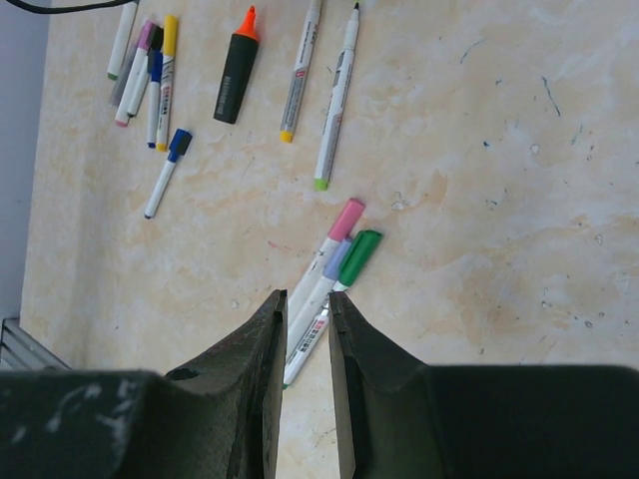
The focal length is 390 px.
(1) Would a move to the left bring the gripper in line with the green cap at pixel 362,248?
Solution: no
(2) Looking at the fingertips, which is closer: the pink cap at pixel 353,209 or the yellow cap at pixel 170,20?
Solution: the pink cap
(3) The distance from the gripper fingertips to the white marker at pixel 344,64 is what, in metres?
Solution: 0.193 metres
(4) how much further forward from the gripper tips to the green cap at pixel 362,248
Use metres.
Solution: 0.082 metres
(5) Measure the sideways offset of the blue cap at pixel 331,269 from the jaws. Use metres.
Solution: 0.013 metres to the right
